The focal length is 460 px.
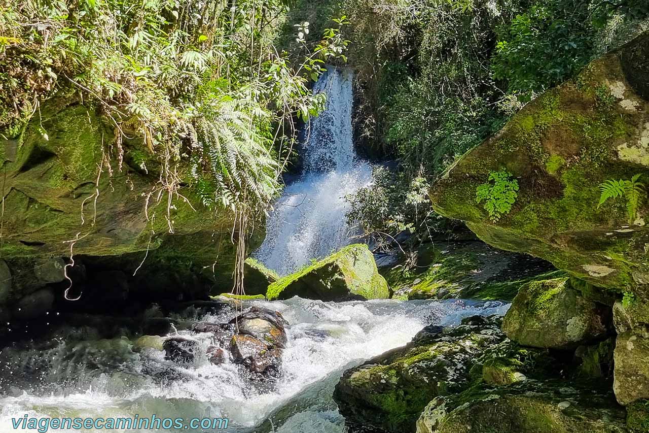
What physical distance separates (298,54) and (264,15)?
1060 cm

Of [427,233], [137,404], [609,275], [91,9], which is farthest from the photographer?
[427,233]

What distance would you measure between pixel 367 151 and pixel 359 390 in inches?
534

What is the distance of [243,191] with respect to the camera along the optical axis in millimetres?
4902

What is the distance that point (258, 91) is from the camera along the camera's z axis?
520 cm

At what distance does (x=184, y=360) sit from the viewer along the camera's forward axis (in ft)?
21.5

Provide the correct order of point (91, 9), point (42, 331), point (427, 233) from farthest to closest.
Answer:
point (427, 233) > point (42, 331) > point (91, 9)

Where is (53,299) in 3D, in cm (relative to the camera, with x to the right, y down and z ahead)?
(-437, 134, 741)

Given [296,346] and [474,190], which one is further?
[296,346]

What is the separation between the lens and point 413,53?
14570 millimetres

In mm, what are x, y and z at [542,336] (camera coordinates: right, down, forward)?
(1884, 1035, 3971)

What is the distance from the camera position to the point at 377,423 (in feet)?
15.1

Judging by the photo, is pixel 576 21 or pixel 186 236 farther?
pixel 186 236

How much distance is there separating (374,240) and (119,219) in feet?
30.5

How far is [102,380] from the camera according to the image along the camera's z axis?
5.95 m

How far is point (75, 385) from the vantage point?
5863mm

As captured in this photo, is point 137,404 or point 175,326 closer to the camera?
point 137,404

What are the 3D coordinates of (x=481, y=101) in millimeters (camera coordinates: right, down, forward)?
(3966, -2899, 11562)

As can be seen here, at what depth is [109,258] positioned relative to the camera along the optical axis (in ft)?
26.8

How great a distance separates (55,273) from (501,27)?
9.12 metres

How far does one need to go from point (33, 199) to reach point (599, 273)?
17.2 feet

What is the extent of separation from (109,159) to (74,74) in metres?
0.90

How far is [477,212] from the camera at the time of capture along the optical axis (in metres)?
3.24
